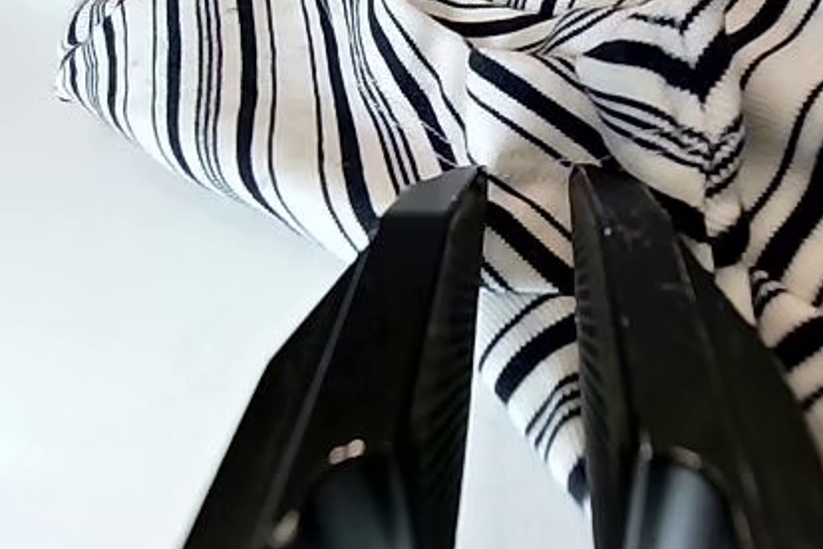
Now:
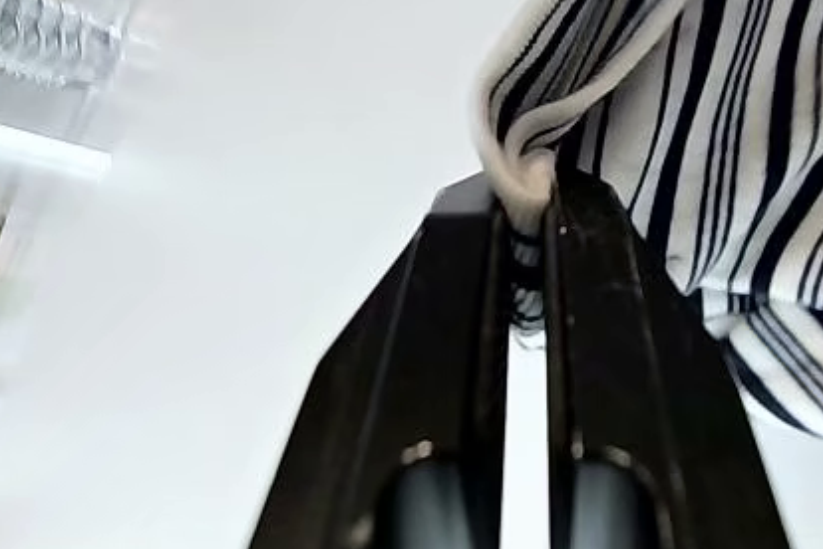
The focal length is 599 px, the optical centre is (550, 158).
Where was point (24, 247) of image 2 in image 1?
out of view
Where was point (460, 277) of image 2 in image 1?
on the gripper
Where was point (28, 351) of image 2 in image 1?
out of view
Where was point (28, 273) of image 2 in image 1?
out of view
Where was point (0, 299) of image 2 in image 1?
out of view
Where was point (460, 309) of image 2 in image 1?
on the gripper
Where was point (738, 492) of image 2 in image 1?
on the gripper
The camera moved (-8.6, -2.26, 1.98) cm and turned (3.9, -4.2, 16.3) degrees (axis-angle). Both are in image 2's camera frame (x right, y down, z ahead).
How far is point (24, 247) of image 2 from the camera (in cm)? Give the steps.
Match in image 1: out of view, so can't triangulate
Depth ≈ 55.3 cm
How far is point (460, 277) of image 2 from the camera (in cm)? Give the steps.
Match in image 1: it moves with the camera, so can't triangulate
Depth ≈ 6.7 cm
